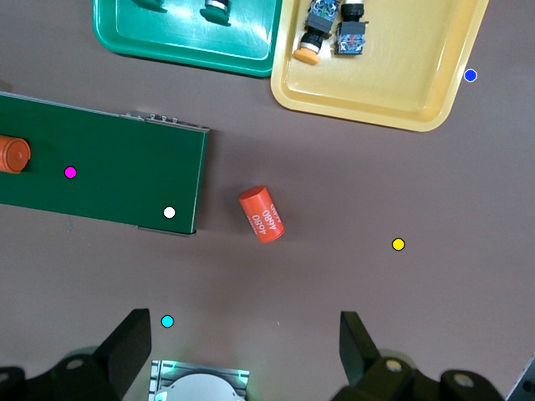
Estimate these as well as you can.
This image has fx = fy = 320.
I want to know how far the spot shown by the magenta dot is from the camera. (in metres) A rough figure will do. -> 0.43
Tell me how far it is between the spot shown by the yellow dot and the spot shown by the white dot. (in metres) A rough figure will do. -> 0.39
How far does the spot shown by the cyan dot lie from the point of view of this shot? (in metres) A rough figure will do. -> 0.61
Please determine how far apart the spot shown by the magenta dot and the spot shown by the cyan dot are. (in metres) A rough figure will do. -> 0.33
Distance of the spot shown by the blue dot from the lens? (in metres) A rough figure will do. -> 0.48
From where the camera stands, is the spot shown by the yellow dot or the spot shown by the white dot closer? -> spot shown by the white dot
